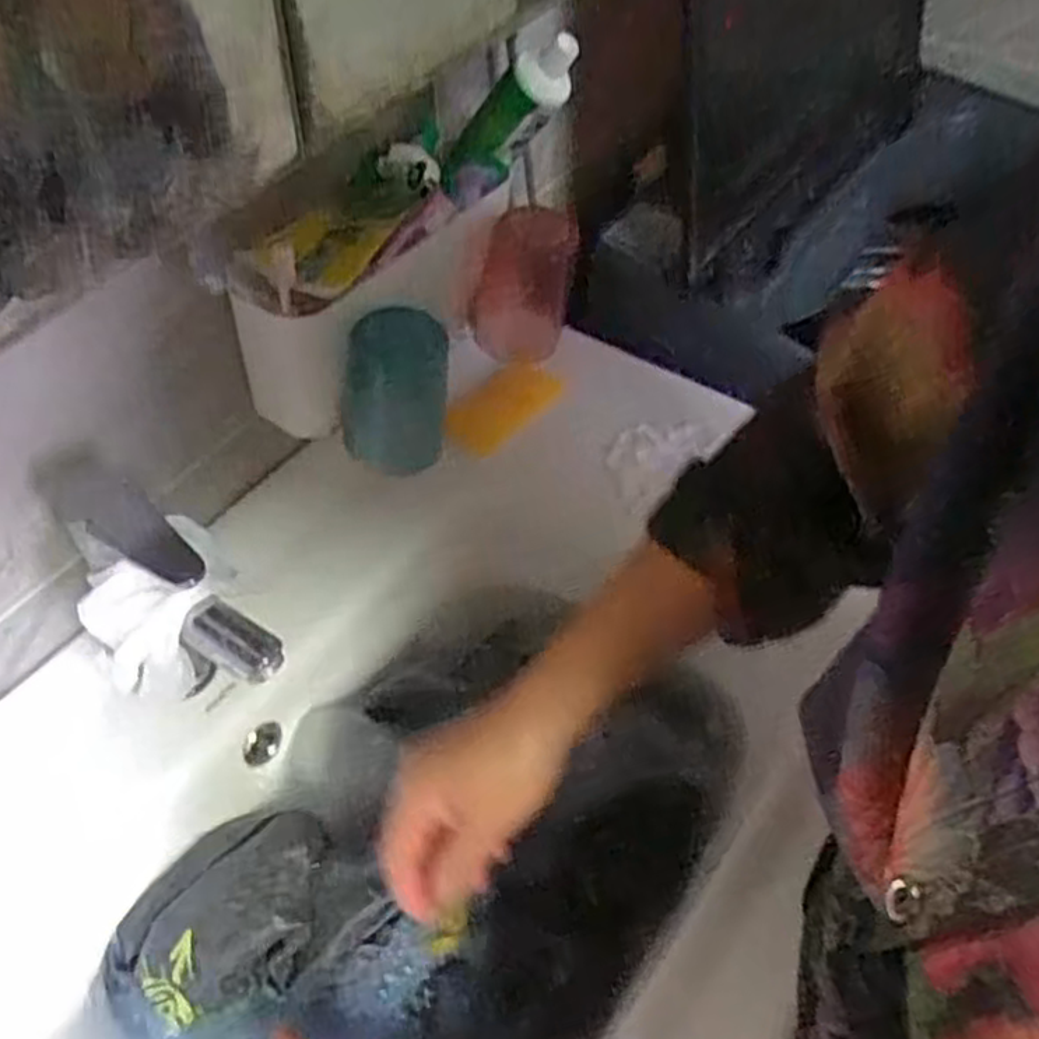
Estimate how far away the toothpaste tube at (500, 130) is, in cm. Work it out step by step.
Edge pixels: (575, 38), (446, 198)
Actual size: about 12.2 cm
Apparent size = sqrt((575 - 446)^2 + (198 - 38)^2) = 206 px
Focal length: about 950 px
Distance from the camera = focal length * actual size / apparent size = 950 * 12.2 / 206 = 56.3 cm
